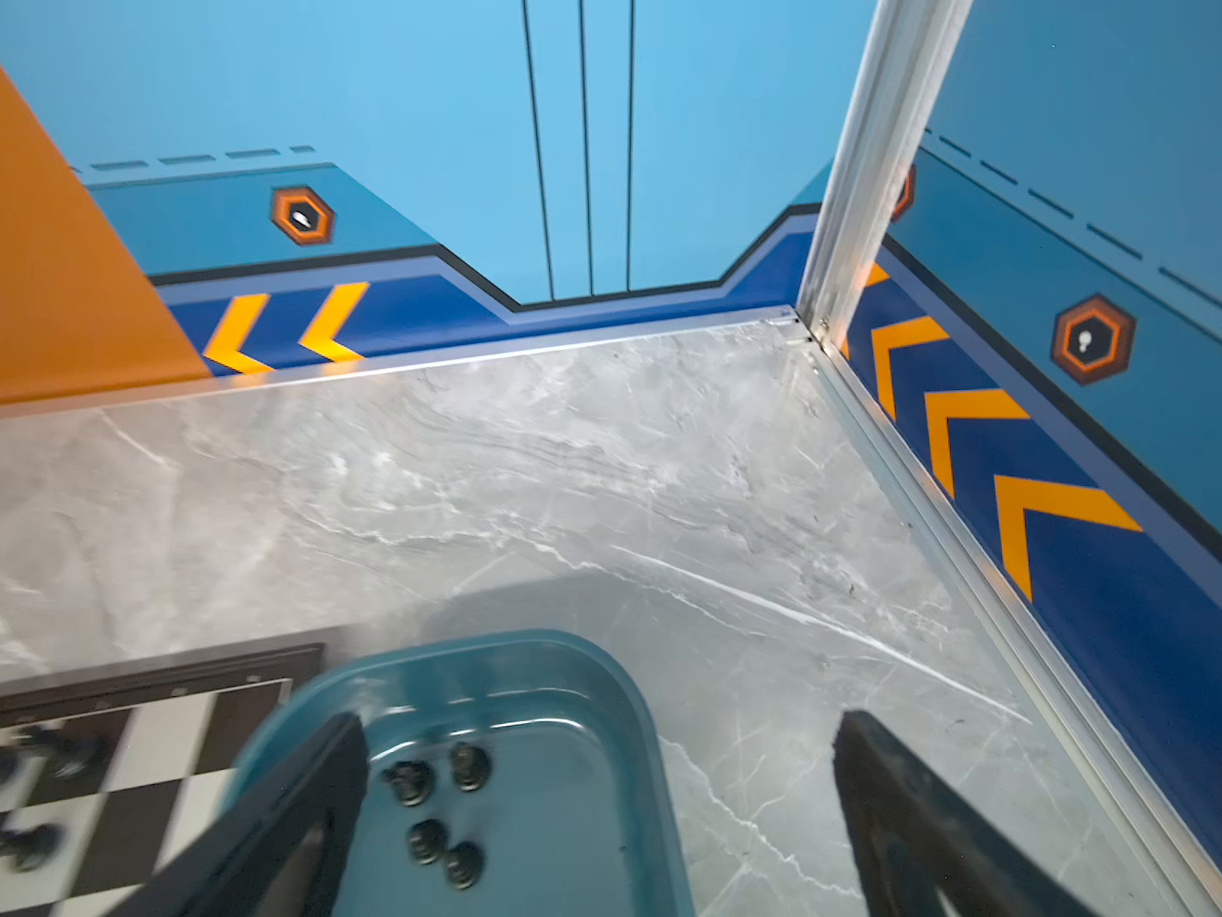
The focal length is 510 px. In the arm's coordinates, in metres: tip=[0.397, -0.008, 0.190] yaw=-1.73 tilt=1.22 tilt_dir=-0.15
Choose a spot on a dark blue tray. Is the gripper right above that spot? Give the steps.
Dark blue tray: pixel (572, 826)
Going straight down, the gripper lands at: (607, 867)
Error right in the picture ≈ -0.015 m
Error up in the picture ≈ 0.014 m
Picture right, in the arm's axes = (cos(yaw), sin(yaw)) = (cos(-1.73), sin(-1.73)) = (-0.159, -0.987)
Picture up, in the arm's axes = (-sin(yaw), cos(yaw)) = (0.987, -0.159)
Move = error right * picture right + error up * picture up = -0.015 * (-0.159, -0.987) + 0.014 * (0.987, -0.159) = (0.016, 0.013) m
Goal = tip + move = (0.397, -0.008) + (0.016, 0.013) = (0.413, 0.005) m
Length of the move = sqrt(0.016^2 + 0.013^2) = 0.021 m
Lined up (within 0.02 m)? 0.021 >= 0.02, so no
